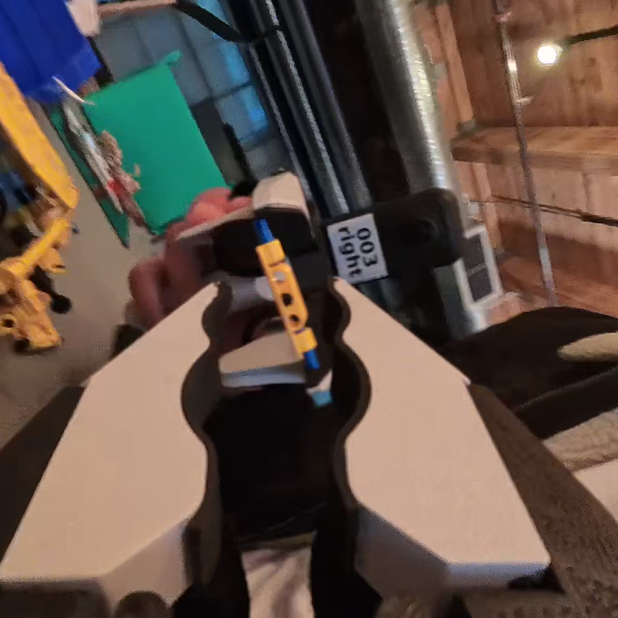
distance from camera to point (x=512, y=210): 468.7 centimetres
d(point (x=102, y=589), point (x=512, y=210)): 505.0 centimetres
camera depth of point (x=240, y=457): 40.7 centimetres
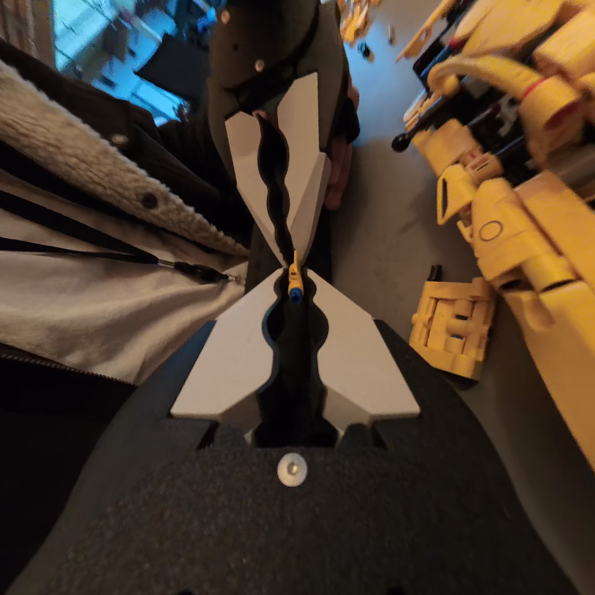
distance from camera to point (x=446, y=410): 6.4 centimetres
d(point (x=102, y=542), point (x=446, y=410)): 7.5 centimetres
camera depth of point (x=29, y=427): 15.2 centimetres
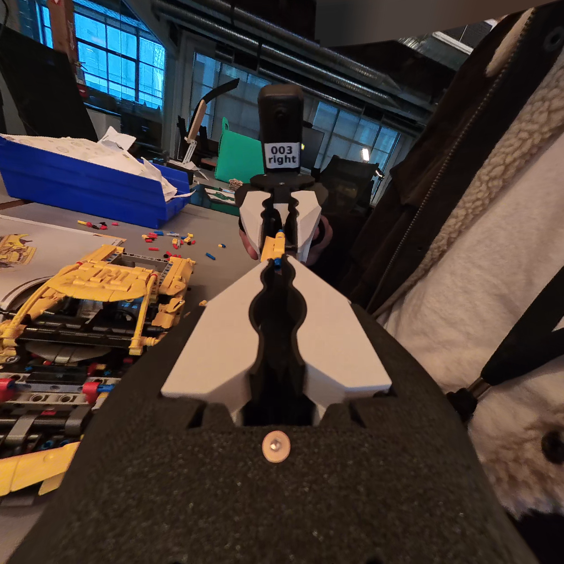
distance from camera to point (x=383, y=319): 31.7 centimetres
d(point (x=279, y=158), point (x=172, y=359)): 25.9 centimetres
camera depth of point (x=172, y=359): 7.3 centimetres
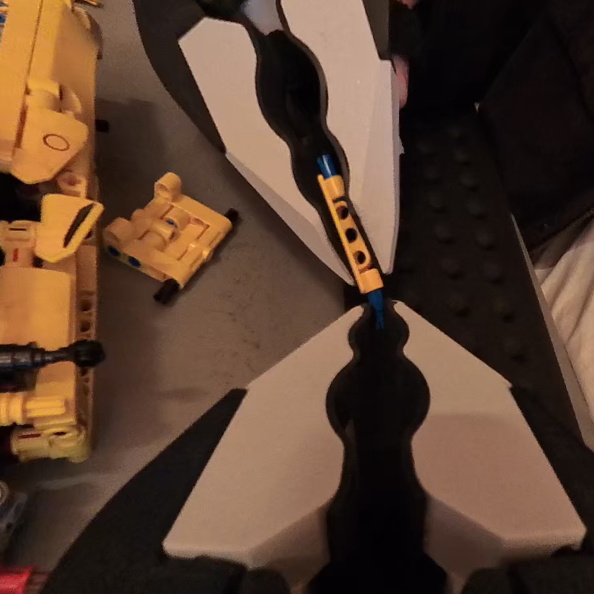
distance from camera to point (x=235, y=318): 18.6 centimetres
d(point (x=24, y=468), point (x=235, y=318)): 8.1 centimetres
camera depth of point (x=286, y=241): 21.7 centimetres
